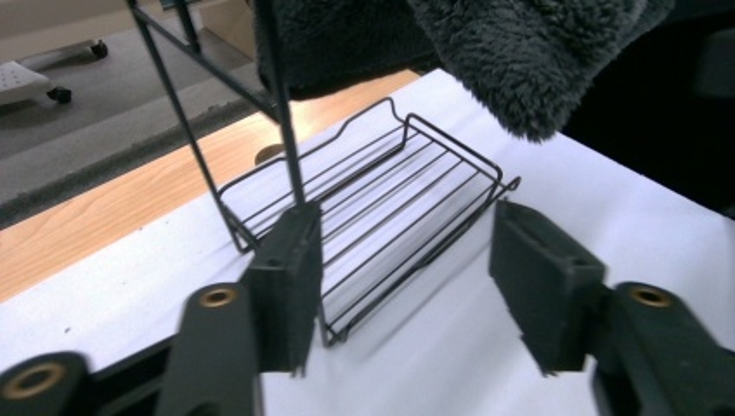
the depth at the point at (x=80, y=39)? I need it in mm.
1077mm.

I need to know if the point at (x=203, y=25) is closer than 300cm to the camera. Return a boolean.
True

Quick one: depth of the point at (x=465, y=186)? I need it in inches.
14.4in.

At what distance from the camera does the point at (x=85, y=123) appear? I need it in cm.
133.5cm.

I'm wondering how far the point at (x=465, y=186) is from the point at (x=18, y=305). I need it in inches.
14.5in.

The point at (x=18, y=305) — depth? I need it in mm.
267mm.

